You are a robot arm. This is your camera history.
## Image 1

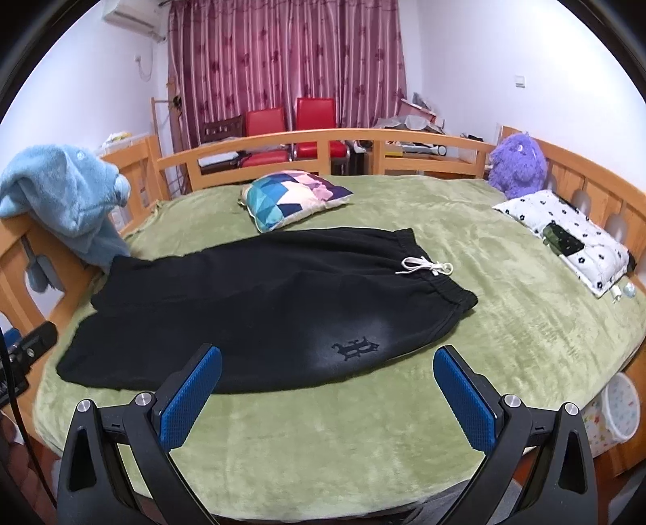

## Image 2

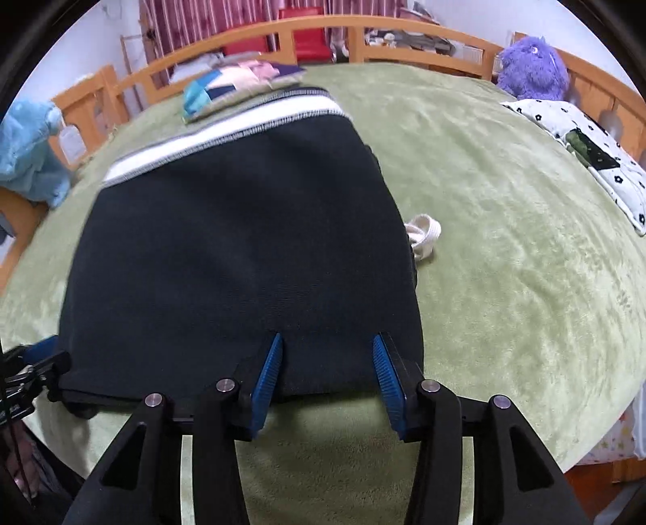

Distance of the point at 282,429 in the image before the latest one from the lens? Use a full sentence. The point at 282,429 in the image before the latest one has a depth from the camera of 29 cm.
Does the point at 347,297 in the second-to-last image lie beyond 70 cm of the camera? No
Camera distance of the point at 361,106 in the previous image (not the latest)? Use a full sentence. The camera sees the point at 361,106 in the previous image (not the latest) at a depth of 208 cm.
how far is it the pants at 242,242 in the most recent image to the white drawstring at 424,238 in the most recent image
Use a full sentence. The vector from the pants at 242,242 in the most recent image to the white drawstring at 424,238 in the most recent image has a length of 12 cm.
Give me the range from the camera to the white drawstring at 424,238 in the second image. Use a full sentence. The camera depth at the white drawstring at 424,238 in the second image is 16 cm.
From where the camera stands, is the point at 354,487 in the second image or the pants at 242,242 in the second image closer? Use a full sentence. Between the point at 354,487 in the second image and the pants at 242,242 in the second image, the one closer to the camera is the point at 354,487 in the second image.
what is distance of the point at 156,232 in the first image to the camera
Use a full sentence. Looking through the camera, the point at 156,232 in the first image is about 83 cm away.
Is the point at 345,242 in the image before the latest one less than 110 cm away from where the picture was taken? Yes
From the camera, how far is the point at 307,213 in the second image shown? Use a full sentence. In camera coordinates, the point at 307,213 in the second image shown has a depth of 15 cm.
